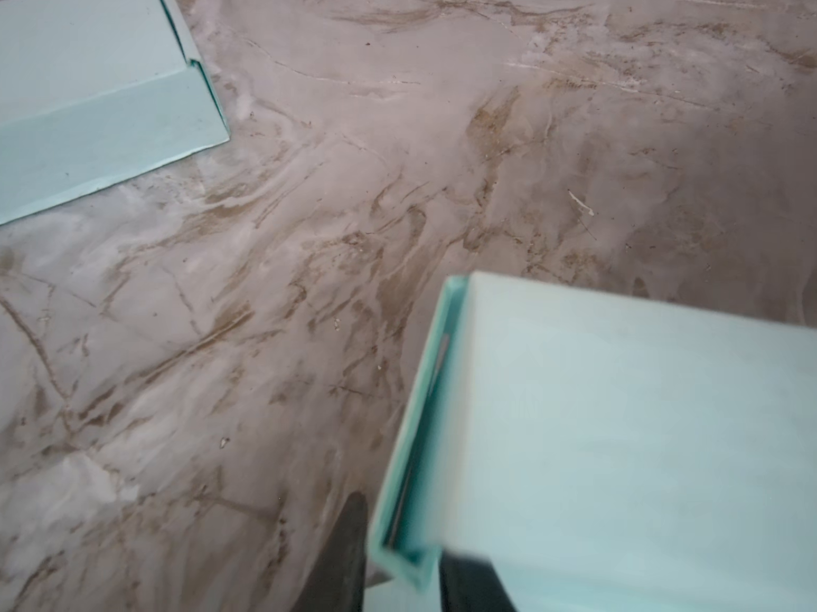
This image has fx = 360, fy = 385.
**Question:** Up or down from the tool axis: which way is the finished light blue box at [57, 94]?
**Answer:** up

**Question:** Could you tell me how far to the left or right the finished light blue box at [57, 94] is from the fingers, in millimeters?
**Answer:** left: 161

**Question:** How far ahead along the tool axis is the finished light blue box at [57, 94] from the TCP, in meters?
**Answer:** 0.135

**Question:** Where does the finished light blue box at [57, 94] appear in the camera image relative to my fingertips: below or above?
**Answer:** above

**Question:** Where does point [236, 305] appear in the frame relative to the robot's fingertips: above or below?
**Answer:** above

